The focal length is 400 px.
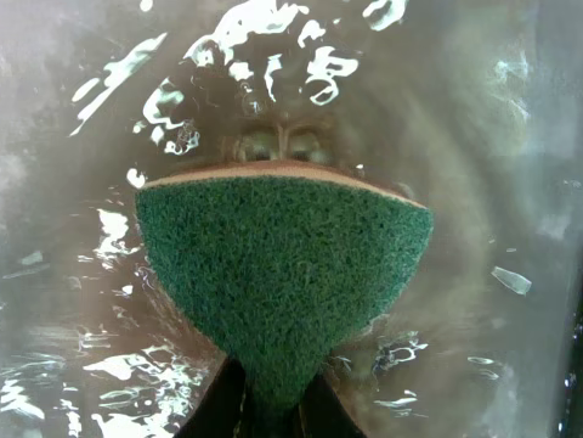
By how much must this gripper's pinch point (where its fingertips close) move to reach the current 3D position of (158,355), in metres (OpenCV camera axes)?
(-0.029, 0.001, 0.005)

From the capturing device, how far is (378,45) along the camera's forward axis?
91mm

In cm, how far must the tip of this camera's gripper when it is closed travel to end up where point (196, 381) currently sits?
2.2

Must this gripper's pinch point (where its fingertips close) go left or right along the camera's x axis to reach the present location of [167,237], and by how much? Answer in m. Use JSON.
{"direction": "left", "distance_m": 0.018}

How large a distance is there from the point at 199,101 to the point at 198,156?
12mm

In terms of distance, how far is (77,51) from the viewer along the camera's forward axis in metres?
0.085

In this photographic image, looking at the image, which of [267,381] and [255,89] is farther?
[255,89]

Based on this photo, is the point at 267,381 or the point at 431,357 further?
the point at 431,357

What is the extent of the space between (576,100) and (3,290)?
147 millimetres

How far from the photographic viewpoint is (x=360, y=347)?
0.344 ft

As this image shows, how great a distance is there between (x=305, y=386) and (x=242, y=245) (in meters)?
0.027

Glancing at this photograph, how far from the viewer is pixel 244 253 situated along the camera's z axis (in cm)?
6.9

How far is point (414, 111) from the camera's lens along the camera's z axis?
0.095 meters

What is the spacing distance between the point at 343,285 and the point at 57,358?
0.255 feet

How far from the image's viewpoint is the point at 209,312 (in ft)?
0.233

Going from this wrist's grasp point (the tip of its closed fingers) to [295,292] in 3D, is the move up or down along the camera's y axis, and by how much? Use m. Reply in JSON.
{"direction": "up", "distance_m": 0.022}

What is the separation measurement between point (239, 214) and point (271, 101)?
0.113 ft

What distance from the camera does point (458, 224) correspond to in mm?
101

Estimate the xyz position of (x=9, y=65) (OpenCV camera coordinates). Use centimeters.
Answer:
(-6.3, -3.4, 8.3)

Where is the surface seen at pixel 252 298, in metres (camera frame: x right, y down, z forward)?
(-0.007, 0.014, 0.069)

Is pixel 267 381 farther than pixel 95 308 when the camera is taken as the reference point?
No

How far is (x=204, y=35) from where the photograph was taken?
0.087 metres

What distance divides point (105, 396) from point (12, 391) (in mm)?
24

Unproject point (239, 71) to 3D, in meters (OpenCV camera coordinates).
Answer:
(-0.012, -0.034, 0.089)

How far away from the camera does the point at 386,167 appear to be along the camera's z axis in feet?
0.316
